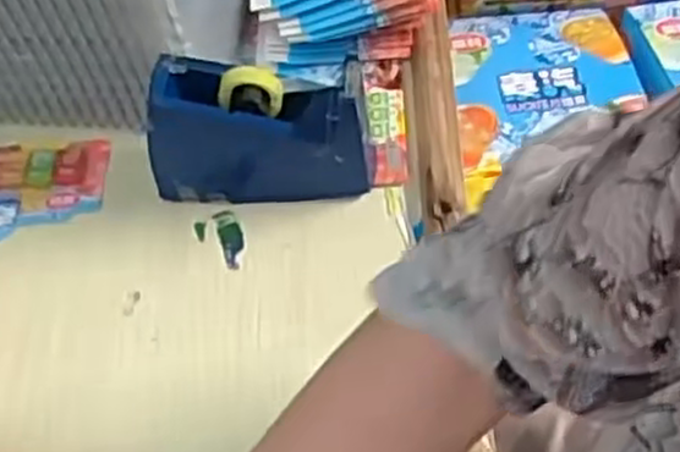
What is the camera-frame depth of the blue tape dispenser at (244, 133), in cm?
57.6
